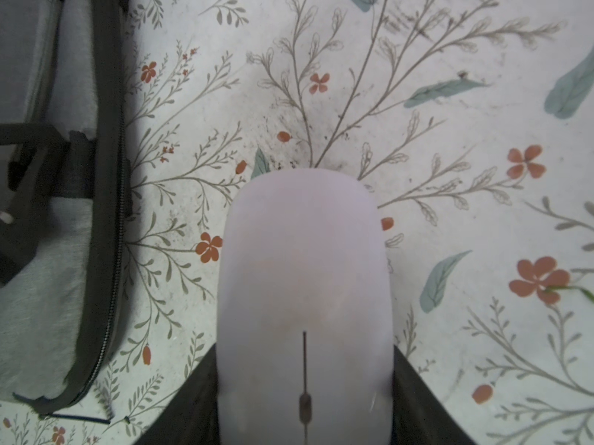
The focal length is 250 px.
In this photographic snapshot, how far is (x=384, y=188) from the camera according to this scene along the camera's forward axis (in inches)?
4.80

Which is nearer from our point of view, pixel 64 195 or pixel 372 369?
pixel 372 369

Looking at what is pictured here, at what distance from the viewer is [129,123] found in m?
0.183

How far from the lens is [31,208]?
0.141 meters

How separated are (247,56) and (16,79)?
0.171 meters

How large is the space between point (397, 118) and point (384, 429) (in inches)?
4.59

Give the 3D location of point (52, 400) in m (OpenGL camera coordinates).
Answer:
(-0.137, -0.093, -0.145)

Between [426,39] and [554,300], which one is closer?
[554,300]

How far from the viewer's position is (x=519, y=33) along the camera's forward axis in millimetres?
106

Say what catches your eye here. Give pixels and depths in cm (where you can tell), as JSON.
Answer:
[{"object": "bag", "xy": [28, 328], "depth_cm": 14.8}, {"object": "white mouse", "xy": [302, 270]}, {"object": "floral counter", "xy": [491, 173], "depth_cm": 10.7}]

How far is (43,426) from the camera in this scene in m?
0.194

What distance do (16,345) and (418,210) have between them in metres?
0.234

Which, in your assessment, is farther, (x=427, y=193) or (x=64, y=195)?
(x=64, y=195)

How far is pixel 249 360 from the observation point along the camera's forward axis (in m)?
0.067

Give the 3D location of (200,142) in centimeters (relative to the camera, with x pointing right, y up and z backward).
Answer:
(-6.2, 4.7, -16.1)

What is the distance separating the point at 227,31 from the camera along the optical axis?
0.159 metres

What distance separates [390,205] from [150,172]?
0.157 metres

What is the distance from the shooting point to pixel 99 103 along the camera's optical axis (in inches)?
6.62
